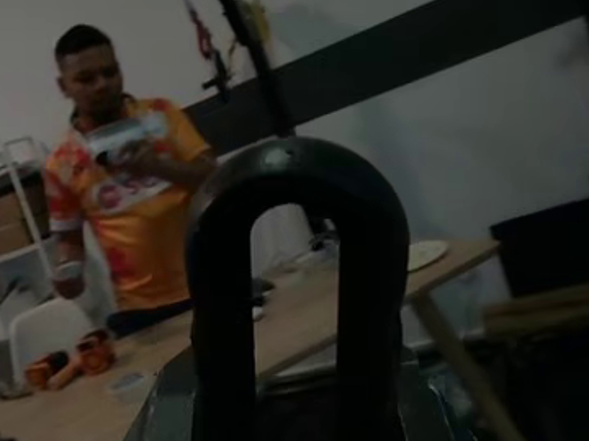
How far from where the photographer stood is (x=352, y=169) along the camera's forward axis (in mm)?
73

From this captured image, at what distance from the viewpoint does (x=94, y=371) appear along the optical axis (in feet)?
4.518

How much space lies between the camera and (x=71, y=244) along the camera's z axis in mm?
1637

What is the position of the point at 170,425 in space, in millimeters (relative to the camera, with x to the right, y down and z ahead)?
(-14, 24, 75)

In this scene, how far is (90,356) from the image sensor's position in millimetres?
1361

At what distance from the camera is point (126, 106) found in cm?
161.0

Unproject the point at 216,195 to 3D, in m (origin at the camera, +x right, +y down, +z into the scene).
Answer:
(-0.009, -0.003, 0.075)

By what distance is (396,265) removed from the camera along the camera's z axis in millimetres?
76

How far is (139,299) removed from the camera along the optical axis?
162.6 centimetres

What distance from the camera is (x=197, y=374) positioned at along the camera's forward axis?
79 mm

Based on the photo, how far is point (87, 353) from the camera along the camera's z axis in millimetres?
1358

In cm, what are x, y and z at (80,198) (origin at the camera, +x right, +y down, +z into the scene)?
(-52.9, -5.5, 159.6)

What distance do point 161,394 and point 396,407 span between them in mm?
29
